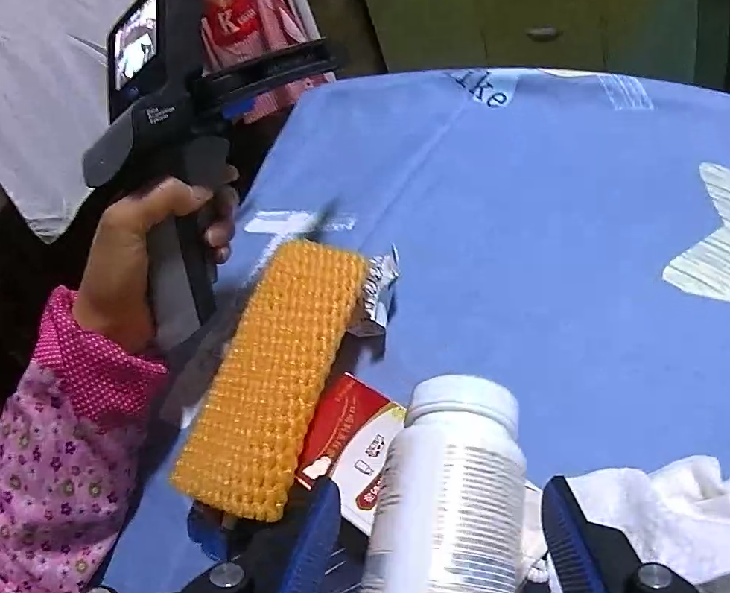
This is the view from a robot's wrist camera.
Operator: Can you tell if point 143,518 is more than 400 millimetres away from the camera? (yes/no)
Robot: No.
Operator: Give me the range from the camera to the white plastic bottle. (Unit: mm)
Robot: 115 millimetres.
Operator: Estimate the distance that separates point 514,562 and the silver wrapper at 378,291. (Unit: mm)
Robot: 164 millimetres.
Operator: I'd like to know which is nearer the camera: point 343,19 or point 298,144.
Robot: Point 298,144.
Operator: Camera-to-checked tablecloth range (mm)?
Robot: Can't see any checked tablecloth.
